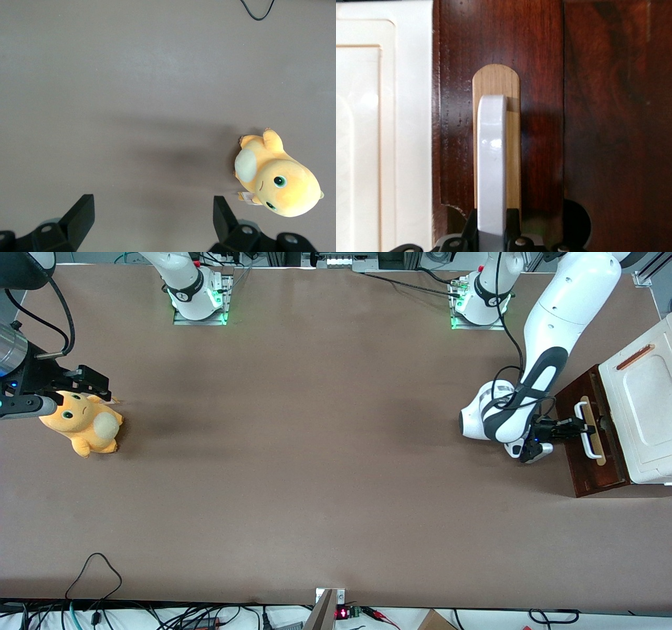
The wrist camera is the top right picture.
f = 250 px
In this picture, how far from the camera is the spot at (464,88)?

Its depth is about 18.5 centimetres.

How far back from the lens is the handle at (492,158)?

The camera is 13.4 centimetres from the handle at (492,158).

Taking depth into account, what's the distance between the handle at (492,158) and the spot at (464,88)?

7.2 centimetres

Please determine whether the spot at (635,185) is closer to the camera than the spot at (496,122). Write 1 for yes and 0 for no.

0

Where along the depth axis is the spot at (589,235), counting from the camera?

I'd estimate 17.8 centimetres.

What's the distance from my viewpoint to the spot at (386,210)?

Maybe 19.5 centimetres.

